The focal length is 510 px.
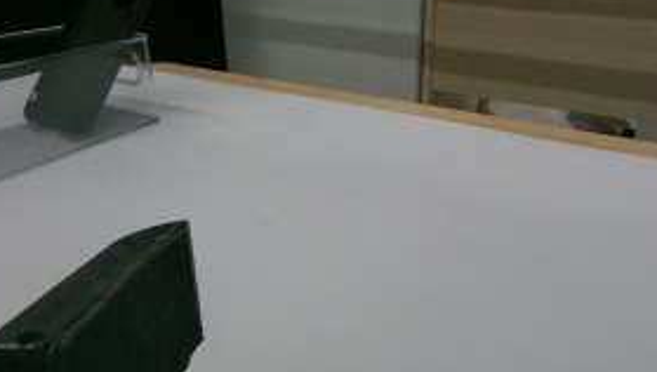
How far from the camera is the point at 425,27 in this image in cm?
149.8

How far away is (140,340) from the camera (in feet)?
0.25

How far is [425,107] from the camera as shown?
0.56 metres

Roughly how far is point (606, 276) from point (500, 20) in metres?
1.29

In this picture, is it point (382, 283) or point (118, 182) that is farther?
point (118, 182)

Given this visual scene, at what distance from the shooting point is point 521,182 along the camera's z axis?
1.130 ft

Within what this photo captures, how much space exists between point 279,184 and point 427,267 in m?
0.13

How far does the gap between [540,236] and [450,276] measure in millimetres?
68

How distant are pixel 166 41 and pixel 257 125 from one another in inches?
43.82

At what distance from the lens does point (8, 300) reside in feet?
0.85

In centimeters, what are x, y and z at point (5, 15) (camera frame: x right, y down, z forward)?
(-64.8, -34.5, 113.3)

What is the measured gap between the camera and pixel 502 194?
0.33 meters

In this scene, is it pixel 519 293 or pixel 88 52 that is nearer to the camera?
pixel 519 293

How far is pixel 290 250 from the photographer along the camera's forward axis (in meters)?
0.28

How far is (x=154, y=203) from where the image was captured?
341mm

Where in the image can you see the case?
(90, 41)

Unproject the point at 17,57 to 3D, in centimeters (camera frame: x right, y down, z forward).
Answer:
(-25.5, -10.6, 46.0)
